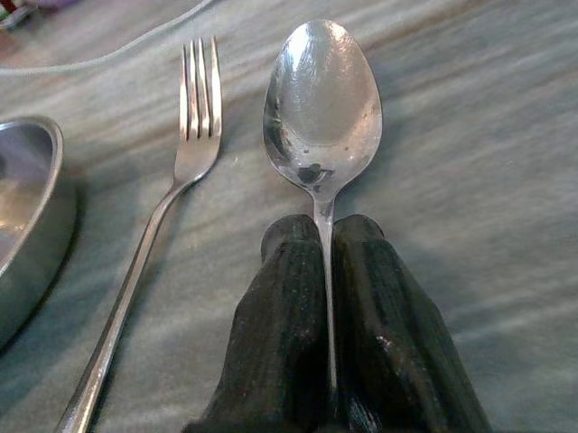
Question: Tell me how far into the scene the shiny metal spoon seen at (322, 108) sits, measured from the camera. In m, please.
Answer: 0.122 m

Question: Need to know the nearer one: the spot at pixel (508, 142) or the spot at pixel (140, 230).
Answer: the spot at pixel (508, 142)

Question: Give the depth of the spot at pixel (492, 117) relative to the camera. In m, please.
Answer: 0.103 m

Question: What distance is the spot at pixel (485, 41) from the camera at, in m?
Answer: 0.120 m

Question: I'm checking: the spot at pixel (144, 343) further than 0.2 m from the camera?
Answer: no

